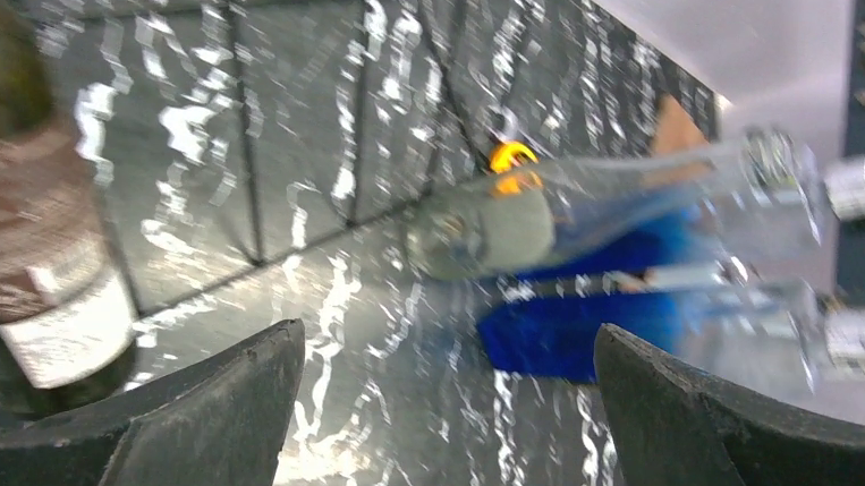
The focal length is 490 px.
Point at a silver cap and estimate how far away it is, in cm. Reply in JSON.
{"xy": [855, 187], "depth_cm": 29.8}
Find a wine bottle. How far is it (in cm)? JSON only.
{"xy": [58, 303], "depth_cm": 21.6}
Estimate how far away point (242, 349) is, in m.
0.114
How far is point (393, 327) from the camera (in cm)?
43.7
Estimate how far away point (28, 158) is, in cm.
18.4
